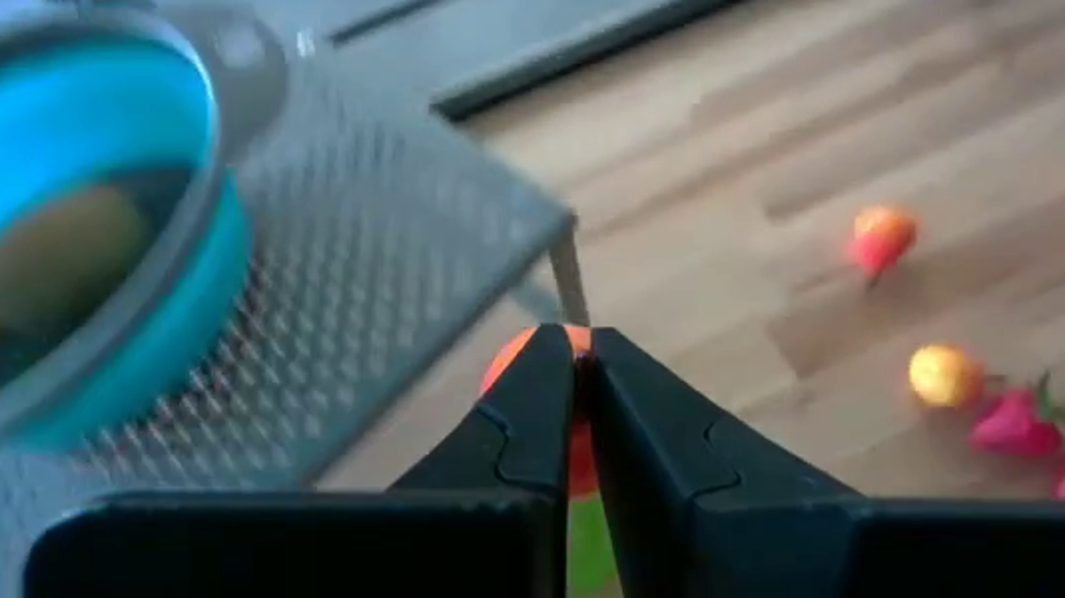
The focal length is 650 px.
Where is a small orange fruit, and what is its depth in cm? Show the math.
Location: (944, 371)
Endpoints: (947, 347), (947, 407)
Apparent size = 407 - 347 = 60 px
Actual size ≈ 3.0 cm
Distance from the camera = focal length × actual size / apparent size = 650 × 3.0 / 60 = 32.5 cm
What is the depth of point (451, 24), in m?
1.785
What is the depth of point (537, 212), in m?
0.281
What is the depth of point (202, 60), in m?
0.242
